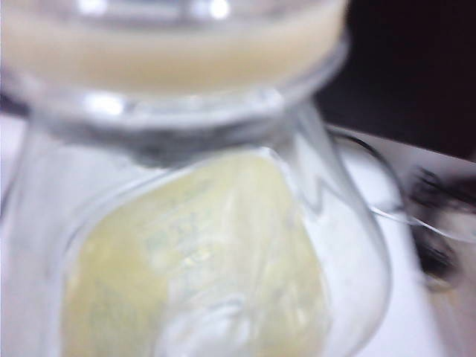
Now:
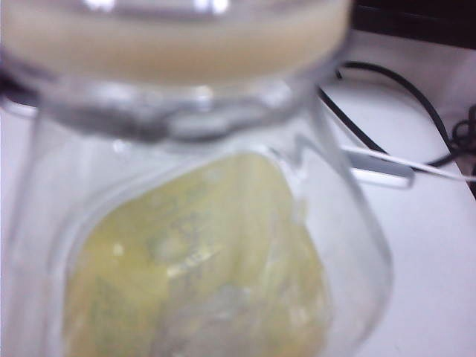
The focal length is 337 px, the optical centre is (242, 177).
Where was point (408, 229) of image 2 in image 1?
[360, 249]
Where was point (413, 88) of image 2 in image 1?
[382, 156]
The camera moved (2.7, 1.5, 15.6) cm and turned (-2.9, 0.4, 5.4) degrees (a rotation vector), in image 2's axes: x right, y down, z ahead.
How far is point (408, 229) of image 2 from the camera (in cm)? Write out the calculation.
In image 1: (360, 249)
Lens distortion: small
With the camera's turn undone = (360, 249) rotated by (2.9, -0.4, -5.4) degrees = (362, 220)
Parallax in x = 362 - 408 = -46 px
Pixels from centre = 362 - 242 = 120 px
Depth = (focal length · move right - pixels from centre · move ahead) / parallax = (337 · 2.7 - 120 · 15.6) / (-46) = (909.9 - 1872) / (-46) = -962.1 / (-46) = 20.9 cm
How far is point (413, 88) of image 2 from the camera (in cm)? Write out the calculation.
In image 1: (382, 156)
Lens distortion: small
With the camera's turn undone = (382, 156) rotated by (2.9, -0.4, -5.4) degrees = (377, 126)
Parallax in y = 126 - 88 = 38 px
Pixels from centre = 126 - 177 = -51 px
Depth = (focal length · move down - pixels from centre · move ahead) / parallax = (337 · 1.5 - (-51) · 15.6) / 38 = (505.5 - (-795.6)) / 38 = 1301.1 / 38 = 34.2 cm
